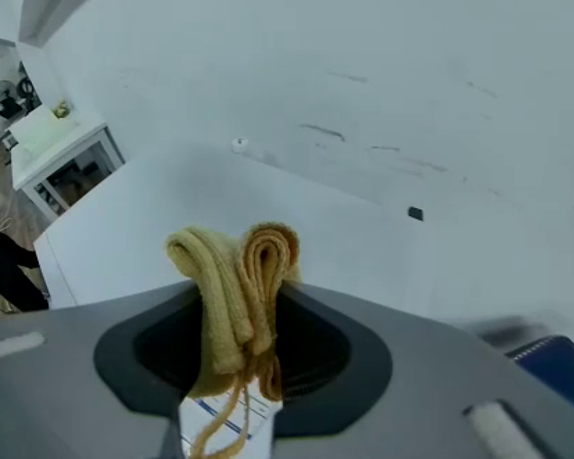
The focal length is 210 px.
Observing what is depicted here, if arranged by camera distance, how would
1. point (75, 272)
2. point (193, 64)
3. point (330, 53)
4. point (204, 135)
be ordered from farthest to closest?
point (204, 135)
point (193, 64)
point (330, 53)
point (75, 272)

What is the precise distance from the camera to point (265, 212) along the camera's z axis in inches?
8.84

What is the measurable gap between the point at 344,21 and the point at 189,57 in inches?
12.69

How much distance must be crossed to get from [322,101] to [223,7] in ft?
0.762

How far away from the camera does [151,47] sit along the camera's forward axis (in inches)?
12.28

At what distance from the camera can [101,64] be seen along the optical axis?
425 millimetres

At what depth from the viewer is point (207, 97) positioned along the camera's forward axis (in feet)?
1.215

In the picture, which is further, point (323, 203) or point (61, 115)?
point (61, 115)

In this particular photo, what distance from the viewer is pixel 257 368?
0.103 meters

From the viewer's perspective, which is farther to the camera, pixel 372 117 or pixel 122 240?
pixel 372 117

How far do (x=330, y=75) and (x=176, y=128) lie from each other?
18.46 inches

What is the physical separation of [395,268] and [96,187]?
1.309 ft

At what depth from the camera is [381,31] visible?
0.179 metres

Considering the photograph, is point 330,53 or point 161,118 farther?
point 161,118

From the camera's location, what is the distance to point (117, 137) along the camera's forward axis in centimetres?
80.6

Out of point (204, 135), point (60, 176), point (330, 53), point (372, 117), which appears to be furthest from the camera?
point (60, 176)

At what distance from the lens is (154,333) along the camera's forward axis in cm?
6.3

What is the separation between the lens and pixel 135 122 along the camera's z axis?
1.962 feet

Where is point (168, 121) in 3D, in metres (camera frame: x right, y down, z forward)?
(-0.348, -0.312, 0.496)

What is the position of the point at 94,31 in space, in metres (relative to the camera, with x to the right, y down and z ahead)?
(-0.631, -0.642, 0.309)

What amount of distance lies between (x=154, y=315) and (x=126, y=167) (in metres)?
0.308

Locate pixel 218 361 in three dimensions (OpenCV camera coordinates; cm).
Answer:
(-3.0, 6.5, 9.4)

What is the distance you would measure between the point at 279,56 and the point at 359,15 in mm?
133
